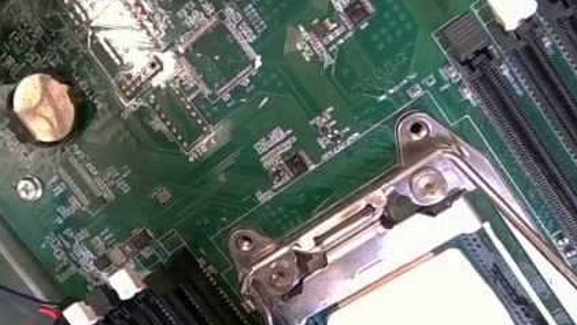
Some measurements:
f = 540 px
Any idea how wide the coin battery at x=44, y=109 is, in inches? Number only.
0.9
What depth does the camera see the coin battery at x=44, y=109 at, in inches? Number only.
6.2
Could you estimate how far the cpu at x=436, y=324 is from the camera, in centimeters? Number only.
14.5
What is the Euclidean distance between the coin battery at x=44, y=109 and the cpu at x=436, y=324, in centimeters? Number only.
12.5
